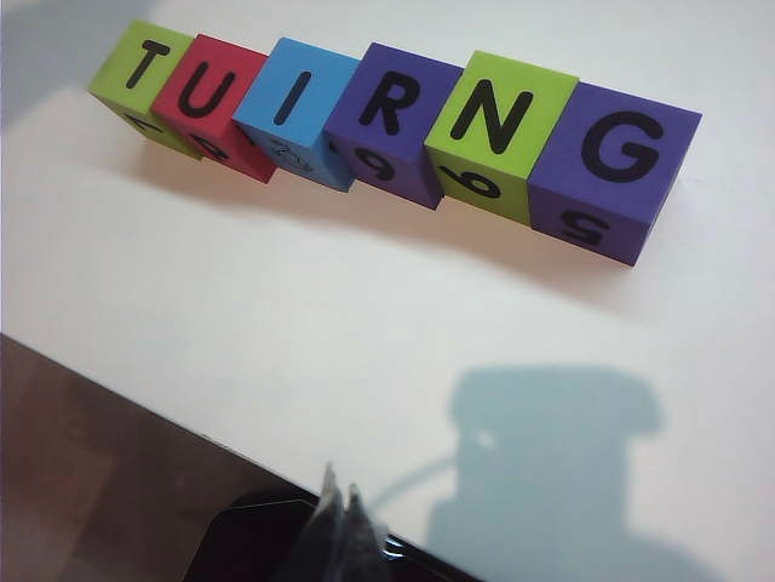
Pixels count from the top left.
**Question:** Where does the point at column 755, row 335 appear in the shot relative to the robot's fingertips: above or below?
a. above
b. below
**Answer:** a.

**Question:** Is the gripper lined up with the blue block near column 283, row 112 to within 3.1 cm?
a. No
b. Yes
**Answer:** a.

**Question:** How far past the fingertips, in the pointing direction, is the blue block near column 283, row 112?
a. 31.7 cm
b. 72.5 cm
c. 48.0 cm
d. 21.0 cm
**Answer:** d.

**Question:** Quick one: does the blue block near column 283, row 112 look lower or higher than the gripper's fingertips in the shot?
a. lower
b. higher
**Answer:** b.

